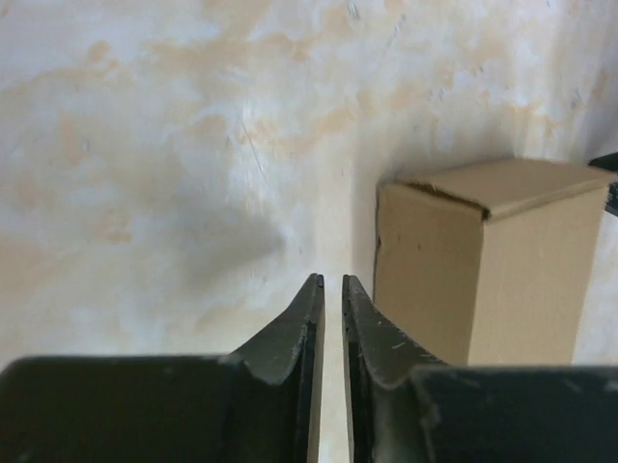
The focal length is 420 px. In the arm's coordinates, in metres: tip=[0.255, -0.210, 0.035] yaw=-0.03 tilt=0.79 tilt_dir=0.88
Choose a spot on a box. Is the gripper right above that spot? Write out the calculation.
Box: at (490, 226)
Going straight down, the gripper lands at: (298, 263)
Error right in the picture ≈ 0.048 m
Error up in the picture ≈ 0.020 m
Picture right, in the arm's axes = (cos(yaw), sin(yaw)) = (cos(-0.03), sin(-0.03)) = (1.000, -0.030)
Picture up, in the arm's axes = (-sin(yaw), cos(yaw)) = (0.030, 1.000)
Move = error right × picture right + error up × picture up = 0.048 × (1.000, -0.030) + 0.020 × (0.030, 1.000) = (0.049, 0.019) m
Target = tip + move = (0.255, -0.210) + (0.049, 0.019) = (0.304, -0.191) m
Length of the move = √(0.049² + 0.019²) = 0.053 m
Lined up (within 0.02 m)? 0.053 ≥ 0.02, so no
